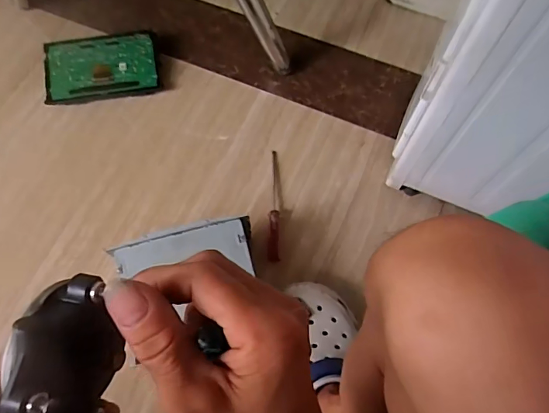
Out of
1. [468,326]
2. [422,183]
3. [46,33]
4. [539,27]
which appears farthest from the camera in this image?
[46,33]

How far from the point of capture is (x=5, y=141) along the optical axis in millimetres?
777

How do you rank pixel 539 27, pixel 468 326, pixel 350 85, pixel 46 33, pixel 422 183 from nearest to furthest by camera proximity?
pixel 468 326 < pixel 539 27 < pixel 422 183 < pixel 350 85 < pixel 46 33

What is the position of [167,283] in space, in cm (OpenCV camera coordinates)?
(-4.8, 3.5, 19.8)

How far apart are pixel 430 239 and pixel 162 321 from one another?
13.7 centimetres

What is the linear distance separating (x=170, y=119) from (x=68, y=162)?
0.617 ft

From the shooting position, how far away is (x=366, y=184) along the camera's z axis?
0.71 meters

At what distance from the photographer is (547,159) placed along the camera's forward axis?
1.586ft

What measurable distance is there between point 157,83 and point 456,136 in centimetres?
52.0

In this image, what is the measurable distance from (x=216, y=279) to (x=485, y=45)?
34.4 cm

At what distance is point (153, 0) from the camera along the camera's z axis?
33.61 inches

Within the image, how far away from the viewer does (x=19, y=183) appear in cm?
74.9

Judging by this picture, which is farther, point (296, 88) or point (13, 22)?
point (13, 22)

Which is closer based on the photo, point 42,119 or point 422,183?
point 422,183

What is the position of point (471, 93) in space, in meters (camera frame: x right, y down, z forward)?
(0.204, -0.117, 0.456)

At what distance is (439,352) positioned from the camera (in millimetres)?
195

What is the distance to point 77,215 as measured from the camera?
0.71 meters

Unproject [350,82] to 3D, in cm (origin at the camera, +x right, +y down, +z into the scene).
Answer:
(13.4, -21.8, 77.3)

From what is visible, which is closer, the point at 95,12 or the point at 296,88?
the point at 296,88

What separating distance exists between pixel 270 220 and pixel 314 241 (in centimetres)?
7.8

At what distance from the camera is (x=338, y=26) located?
823 mm

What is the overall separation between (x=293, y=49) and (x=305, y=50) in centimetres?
2.2

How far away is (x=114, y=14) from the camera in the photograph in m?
0.86
